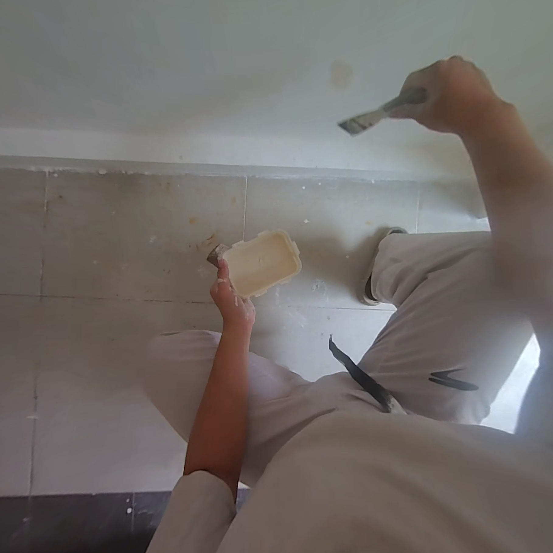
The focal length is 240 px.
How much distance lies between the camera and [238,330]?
43.9cm

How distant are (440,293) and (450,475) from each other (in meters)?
0.24

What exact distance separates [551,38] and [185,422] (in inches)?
46.66

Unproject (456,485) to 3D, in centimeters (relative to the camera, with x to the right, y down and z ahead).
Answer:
(14.8, 17.1, 19.8)

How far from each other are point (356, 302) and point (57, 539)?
1192 millimetres

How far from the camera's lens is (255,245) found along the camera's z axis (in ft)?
1.55

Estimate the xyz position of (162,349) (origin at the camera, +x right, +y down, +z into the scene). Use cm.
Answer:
(-21.8, 13.9, 46.3)

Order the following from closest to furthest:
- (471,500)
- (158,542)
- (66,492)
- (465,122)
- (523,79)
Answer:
1. (471,500)
2. (158,542)
3. (465,122)
4. (523,79)
5. (66,492)

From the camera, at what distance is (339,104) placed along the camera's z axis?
0.69m

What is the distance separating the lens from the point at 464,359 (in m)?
0.34

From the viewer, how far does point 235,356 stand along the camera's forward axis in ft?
1.42

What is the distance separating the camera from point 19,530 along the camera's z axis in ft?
2.36

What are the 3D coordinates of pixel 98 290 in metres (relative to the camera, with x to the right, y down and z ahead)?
(-0.547, 0.043, 0.745)

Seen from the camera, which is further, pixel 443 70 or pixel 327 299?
pixel 327 299

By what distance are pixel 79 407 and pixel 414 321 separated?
96.7 centimetres

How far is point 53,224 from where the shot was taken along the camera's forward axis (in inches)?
28.74

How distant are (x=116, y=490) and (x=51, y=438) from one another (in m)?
0.26

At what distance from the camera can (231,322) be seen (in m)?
0.44

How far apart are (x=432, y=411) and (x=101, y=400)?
90.5cm

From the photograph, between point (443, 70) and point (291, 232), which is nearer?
point (443, 70)

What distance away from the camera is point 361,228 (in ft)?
2.74

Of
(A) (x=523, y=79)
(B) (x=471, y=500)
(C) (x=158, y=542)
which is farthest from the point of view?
(A) (x=523, y=79)

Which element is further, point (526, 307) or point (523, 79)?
point (523, 79)
